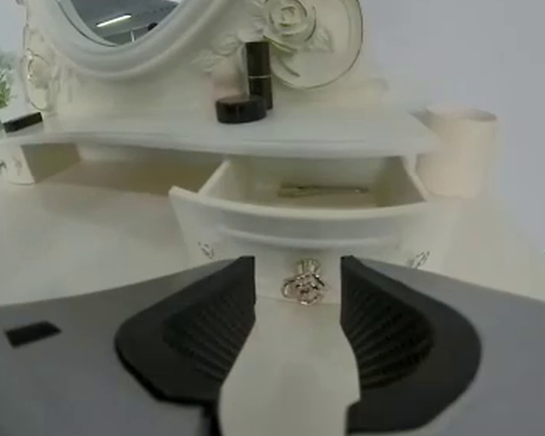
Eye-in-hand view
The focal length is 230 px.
lens-to-cream cup at (460, 156) distance: 18.2 cm
lens-to-spot at (92, 92) distance: 31.1 cm
the small black pot at (245, 109) depth estimate: 19.8 cm
depth at the spot at (312, 130): 17.3 cm
which farther the spot at (298, 117) or the spot at (109, 59): the spot at (109, 59)
nearer to lens (the spot at (483, 101) / the spot at (413, 24)): the spot at (413, 24)
spatial distance the spot at (298, 117) to the spot at (483, 101): 28.1 cm
the spot at (187, 105) depth from viewpoint: 28.8 cm
